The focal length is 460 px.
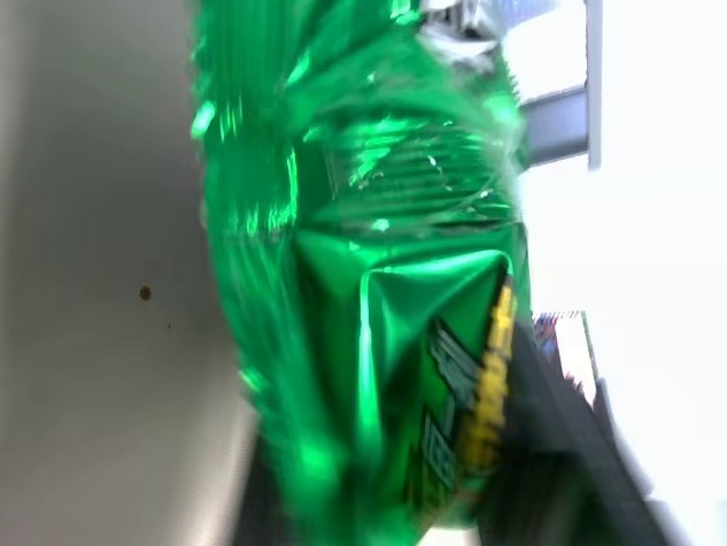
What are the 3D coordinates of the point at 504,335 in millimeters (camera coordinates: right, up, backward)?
(19, -8, -62)

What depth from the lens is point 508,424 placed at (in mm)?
59

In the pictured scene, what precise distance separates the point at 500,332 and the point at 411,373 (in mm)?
13

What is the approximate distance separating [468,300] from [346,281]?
0.017 meters

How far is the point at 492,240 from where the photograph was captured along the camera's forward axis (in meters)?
0.066

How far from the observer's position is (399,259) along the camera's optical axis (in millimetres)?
62

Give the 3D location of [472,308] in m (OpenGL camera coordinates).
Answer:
(0.015, -0.005, -0.062)

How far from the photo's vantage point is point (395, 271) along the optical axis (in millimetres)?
62

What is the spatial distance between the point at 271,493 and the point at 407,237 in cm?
4.0

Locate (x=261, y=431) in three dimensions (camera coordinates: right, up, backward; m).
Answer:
(-0.014, -0.022, -0.063)

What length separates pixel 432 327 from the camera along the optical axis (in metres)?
0.061

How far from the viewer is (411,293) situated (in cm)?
6.1

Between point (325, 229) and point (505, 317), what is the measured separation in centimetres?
2.8

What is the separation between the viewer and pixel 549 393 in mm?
58

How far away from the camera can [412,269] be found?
0.062 m

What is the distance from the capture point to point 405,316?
6.1 cm
